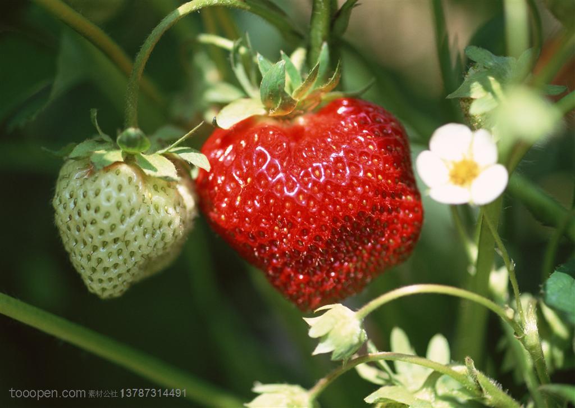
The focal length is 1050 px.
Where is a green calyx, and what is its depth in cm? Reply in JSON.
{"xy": [138, 150], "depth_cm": 18.6}
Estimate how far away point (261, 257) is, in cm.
19.6
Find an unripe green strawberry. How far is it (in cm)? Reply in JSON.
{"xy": [120, 221], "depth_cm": 18.7}
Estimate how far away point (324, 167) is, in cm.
18.8
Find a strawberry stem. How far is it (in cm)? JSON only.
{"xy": [442, 291], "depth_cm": 17.2}
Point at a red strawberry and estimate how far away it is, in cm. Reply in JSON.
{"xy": [315, 198], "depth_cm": 18.7}
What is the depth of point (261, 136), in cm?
19.2
